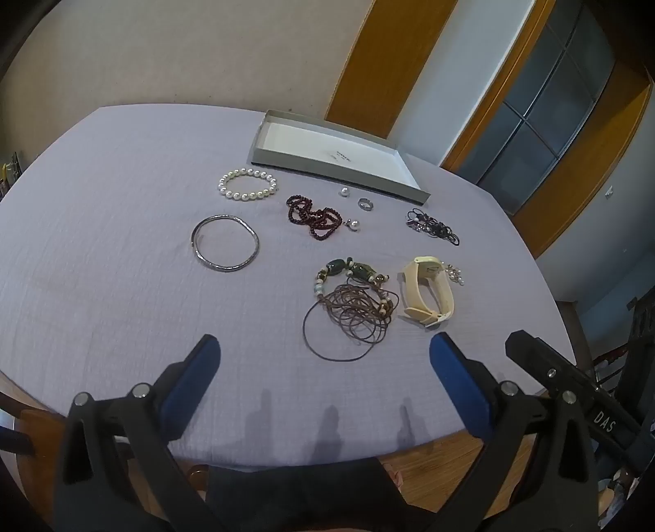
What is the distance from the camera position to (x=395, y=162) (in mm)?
504

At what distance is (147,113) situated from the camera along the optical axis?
0.356m

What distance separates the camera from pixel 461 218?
45.6 centimetres

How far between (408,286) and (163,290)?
0.240m

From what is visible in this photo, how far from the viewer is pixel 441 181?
21.38 inches

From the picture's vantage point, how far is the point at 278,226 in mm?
273

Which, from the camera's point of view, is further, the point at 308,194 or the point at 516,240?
the point at 516,240

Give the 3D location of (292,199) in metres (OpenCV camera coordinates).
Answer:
(-0.044, -0.086, 0.308)

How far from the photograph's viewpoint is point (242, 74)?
0.416 metres

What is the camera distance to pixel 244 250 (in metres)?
0.238

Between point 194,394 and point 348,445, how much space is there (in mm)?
138

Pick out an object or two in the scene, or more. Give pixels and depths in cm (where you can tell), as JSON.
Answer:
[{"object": "silver bangle", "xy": [224, 242]}, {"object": "lilac tablecloth", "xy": [102, 287]}, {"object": "shallow grey tray", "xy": [286, 162], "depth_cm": 33.5}, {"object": "cream watch", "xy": [428, 293], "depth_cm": 28.7}, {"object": "dark red bead strand", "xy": [315, 217]}, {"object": "pearl bracelet", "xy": [247, 185]}]

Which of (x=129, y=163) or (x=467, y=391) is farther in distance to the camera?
(x=129, y=163)

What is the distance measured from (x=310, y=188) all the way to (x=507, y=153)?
116.2cm

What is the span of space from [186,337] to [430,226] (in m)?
0.364

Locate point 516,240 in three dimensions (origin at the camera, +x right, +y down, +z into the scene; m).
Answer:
(0.504, -0.073, 0.529)

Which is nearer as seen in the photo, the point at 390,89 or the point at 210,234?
the point at 210,234

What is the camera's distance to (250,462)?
0.129 meters
